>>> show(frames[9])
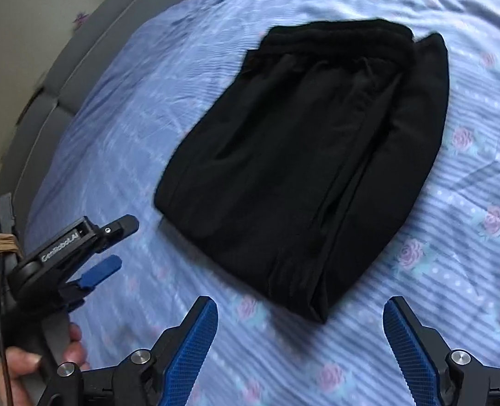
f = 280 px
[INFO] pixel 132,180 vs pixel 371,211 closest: pixel 371,211
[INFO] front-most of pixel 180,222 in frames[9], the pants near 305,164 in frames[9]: pants near 305,164 in frames[9]
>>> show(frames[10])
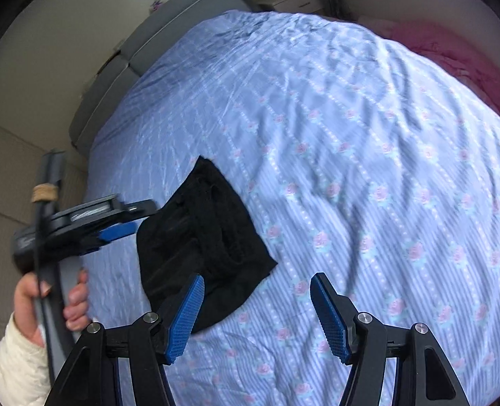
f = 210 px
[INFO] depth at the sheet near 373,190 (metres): 0.23
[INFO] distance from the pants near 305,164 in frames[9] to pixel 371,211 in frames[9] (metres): 0.08
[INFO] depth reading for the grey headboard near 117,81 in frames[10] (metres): 1.14
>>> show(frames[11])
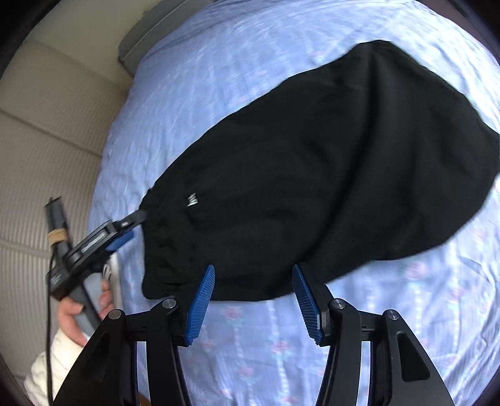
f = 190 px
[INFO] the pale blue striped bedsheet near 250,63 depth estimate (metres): 0.29
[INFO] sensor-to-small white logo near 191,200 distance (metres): 0.25
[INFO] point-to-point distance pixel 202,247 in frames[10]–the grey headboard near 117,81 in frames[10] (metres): 1.57
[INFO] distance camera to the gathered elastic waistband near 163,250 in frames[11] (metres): 0.26
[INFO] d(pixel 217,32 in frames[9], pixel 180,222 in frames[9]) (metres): 0.51
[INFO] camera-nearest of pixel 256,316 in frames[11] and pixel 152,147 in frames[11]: pixel 256,316 in frames[11]
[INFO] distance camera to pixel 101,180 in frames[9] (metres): 0.58
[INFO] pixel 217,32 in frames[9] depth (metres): 0.58
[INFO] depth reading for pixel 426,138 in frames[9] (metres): 0.17
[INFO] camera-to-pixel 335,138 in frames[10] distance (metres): 0.29
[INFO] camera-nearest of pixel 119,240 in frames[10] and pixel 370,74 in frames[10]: pixel 370,74 in frames[10]
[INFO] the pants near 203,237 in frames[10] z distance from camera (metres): 0.35
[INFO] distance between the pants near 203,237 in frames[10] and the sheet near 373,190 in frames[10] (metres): 0.27
